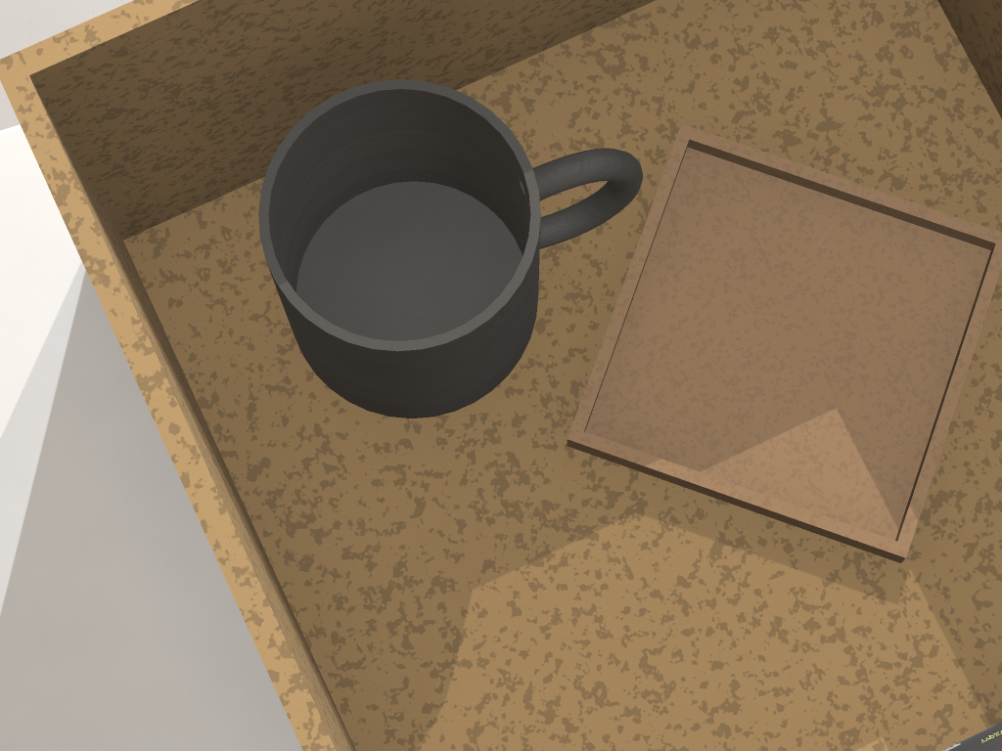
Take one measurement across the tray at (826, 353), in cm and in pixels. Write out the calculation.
Physical span ≈ 11.5 cm
Edge pixels: (623, 282), (957, 400)
Span in pixels = sqrt((957 - 623)^2 + (400 - 282)^2) = 354 px
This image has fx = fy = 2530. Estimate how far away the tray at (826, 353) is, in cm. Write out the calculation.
Depth = focal length * physical span / span in pixels = 2530 * 11.5 / 354 = 82.2 cm
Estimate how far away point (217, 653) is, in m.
0.82
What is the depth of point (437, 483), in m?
0.83
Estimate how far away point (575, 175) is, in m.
0.76
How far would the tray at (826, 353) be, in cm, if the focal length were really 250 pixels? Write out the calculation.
Depth = focal length * physical span / span in pixels = 250 * 11.5 / 354 = 8.1 cm
